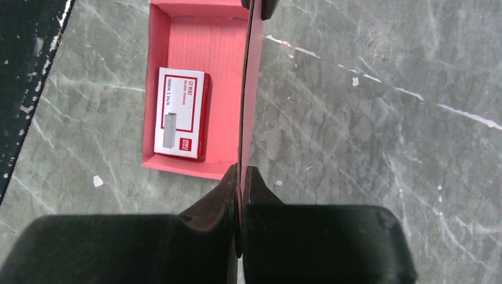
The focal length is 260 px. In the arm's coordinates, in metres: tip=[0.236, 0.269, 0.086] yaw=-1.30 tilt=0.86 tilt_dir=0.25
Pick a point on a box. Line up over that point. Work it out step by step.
Box: pixel (183, 84)
Going straight down, the gripper lands at: (247, 161)
Offset right in the picture ≈ -0.049 m
Offset up in the picture ≈ 0.062 m
Picture right, in the arm's axes = (cos(yaw), sin(yaw)) = (cos(-1.30), sin(-1.30)) = (0.267, -0.964)
Picture up, in the arm's axes = (-sin(yaw), cos(yaw)) = (0.964, 0.267)
Move = offset right * picture right + offset up * picture up = -0.049 * (0.267, -0.964) + 0.062 * (0.964, 0.267) = (0.047, 0.064) m
Target = tip + move = (0.236, 0.269) + (0.047, 0.064) = (0.283, 0.333) m
Distance to move = sqrt(0.047^2 + 0.064^2) = 0.079 m
Lined up before the move (within 0.02 m)? 0.079 >= 0.02, so no
